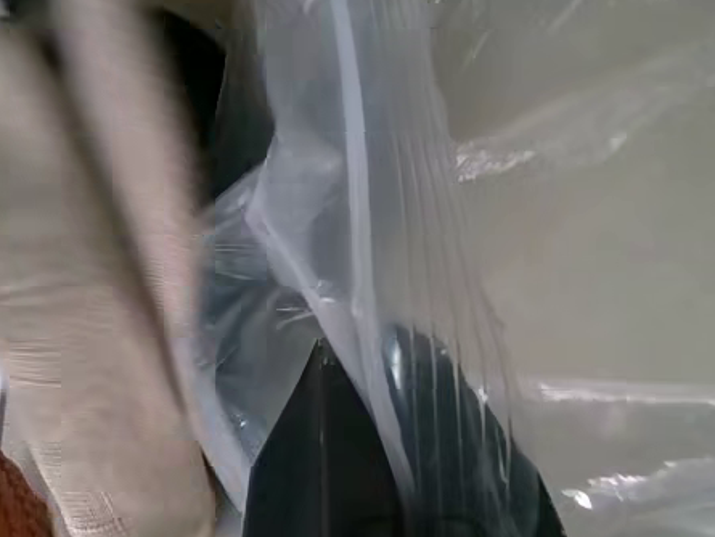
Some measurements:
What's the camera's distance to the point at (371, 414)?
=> Roughly 7.1 centimeters from the viewpoint.
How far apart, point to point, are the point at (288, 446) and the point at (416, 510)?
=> The distance is about 1.5 centimeters.
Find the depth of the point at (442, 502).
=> Maybe 6.7 centimeters.
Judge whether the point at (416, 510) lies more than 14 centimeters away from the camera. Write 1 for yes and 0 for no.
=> 0
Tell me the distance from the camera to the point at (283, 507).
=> Looks like 6.2 centimeters.
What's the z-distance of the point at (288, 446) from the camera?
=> Estimated at 6.7 centimeters.
